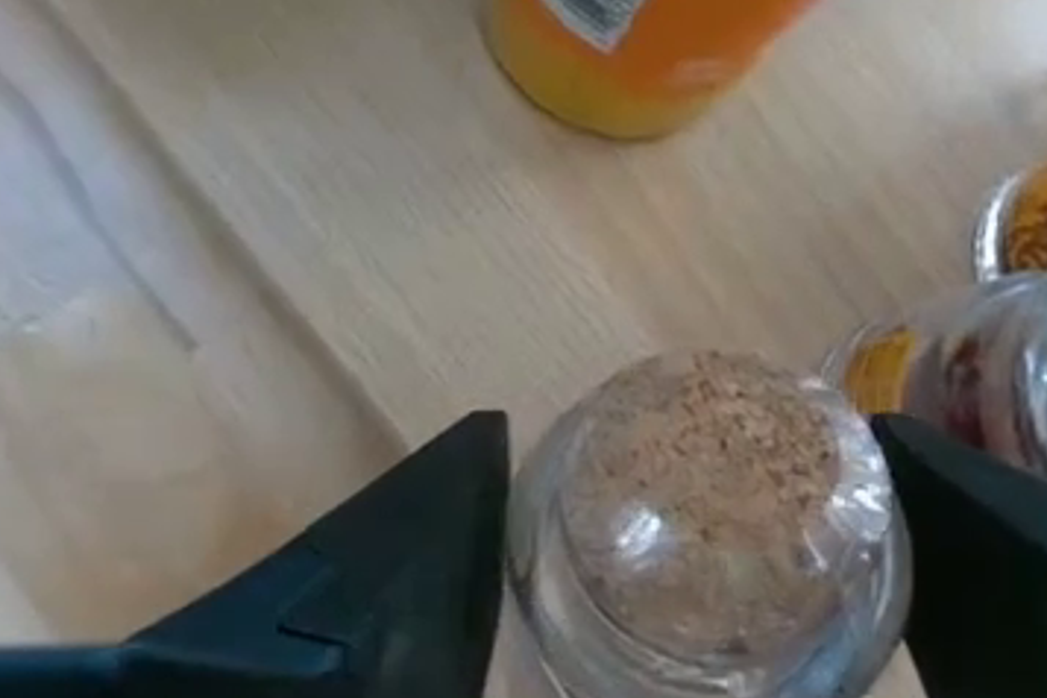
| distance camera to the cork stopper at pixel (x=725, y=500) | 0.082m |
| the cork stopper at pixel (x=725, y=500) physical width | 0.027m |
